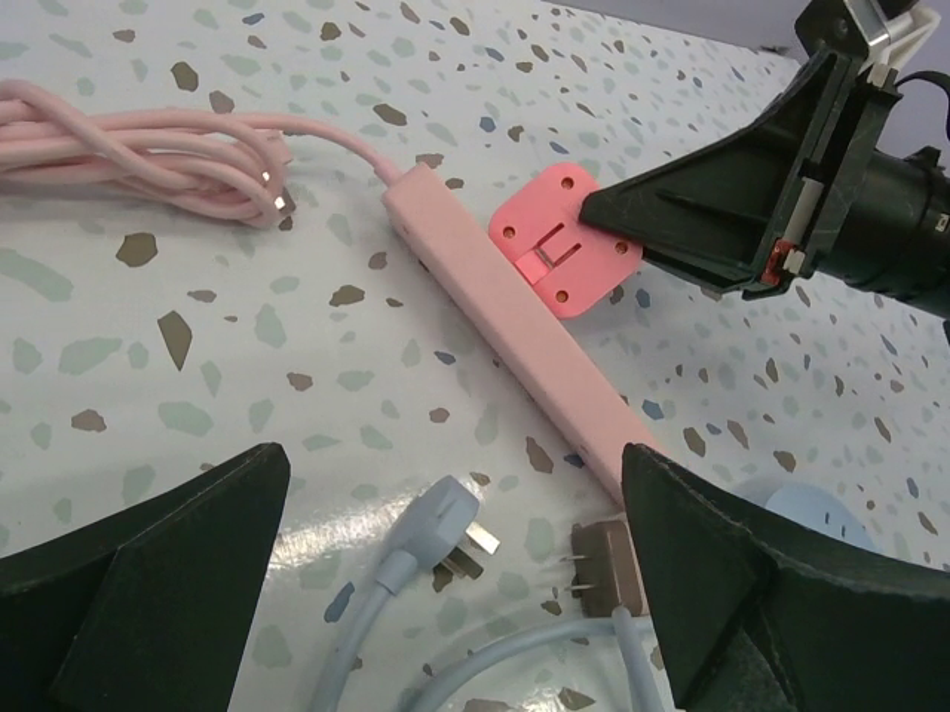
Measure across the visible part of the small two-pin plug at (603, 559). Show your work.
True span ~ 3.9 cm
Edges: (598, 522), (612, 611)
Apparent span = sqrt((612 - 598)**2 + (611 - 522)**2) = 90 px
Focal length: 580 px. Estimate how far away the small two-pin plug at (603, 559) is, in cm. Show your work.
Depth = focal length * true span / apparent span = 580 * 3.9 / 90 = 25.1 cm
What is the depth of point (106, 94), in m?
0.27
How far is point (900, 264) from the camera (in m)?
0.25
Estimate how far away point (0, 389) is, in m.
0.20
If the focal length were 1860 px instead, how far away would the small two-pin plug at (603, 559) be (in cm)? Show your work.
Depth = focal length * true span / apparent span = 1860 * 3.9 / 90 = 80.6 cm
